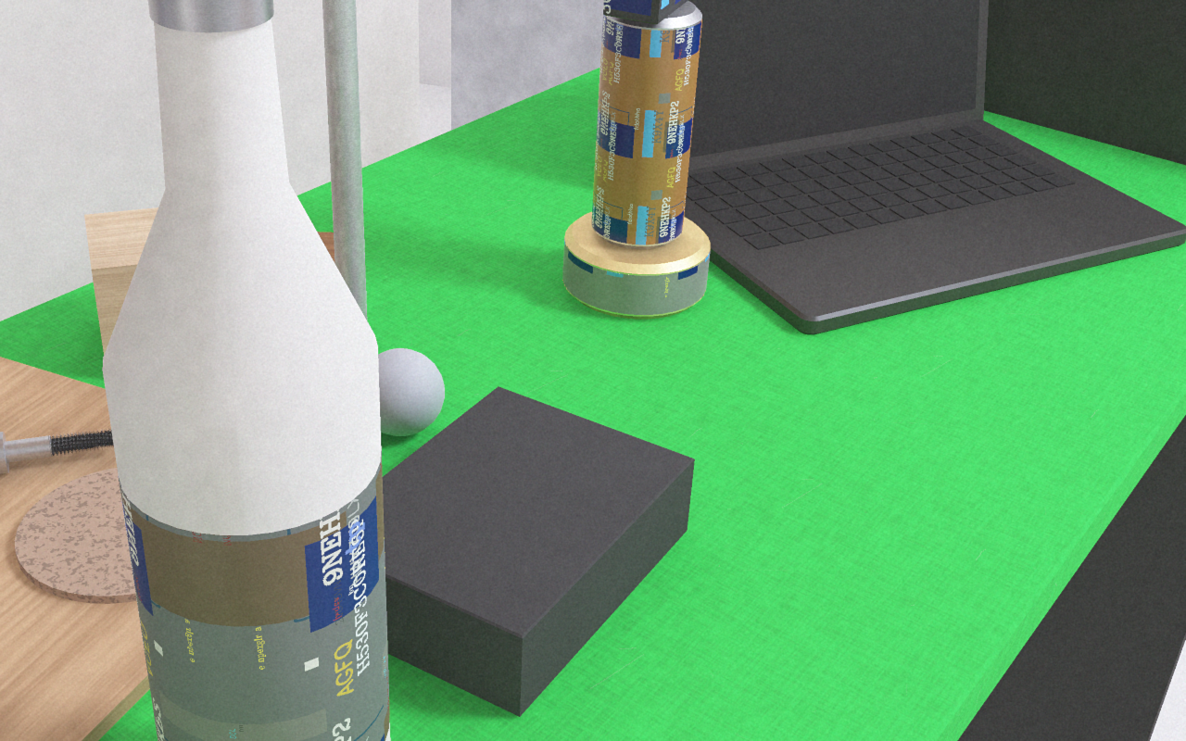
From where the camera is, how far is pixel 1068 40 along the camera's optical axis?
3.506ft

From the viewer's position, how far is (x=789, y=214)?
36.01 inches

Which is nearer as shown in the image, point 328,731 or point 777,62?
point 328,731

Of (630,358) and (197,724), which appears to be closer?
(197,724)

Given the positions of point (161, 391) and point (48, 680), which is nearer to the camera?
point (161, 391)

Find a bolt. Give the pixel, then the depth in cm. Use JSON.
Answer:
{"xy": [49, 446], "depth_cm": 64.6}

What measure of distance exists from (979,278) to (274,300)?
1.889 feet

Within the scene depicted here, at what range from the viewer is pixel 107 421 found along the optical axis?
2.252 feet

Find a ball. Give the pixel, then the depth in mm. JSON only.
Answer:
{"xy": [408, 392], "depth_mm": 675}

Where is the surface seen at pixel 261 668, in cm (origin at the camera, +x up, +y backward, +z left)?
(-8.7, -41.8, 9.7)

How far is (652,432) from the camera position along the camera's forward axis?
28.19 inches

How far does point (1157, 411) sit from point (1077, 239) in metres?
0.183

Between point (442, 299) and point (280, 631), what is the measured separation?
425mm

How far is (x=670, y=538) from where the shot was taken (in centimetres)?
63.1

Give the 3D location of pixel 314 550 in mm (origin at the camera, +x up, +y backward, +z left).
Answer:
(-51, -404, 79)

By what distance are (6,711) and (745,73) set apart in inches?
25.06

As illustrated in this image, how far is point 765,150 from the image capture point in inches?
39.15

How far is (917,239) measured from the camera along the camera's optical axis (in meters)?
0.895

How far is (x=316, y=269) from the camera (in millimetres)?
384
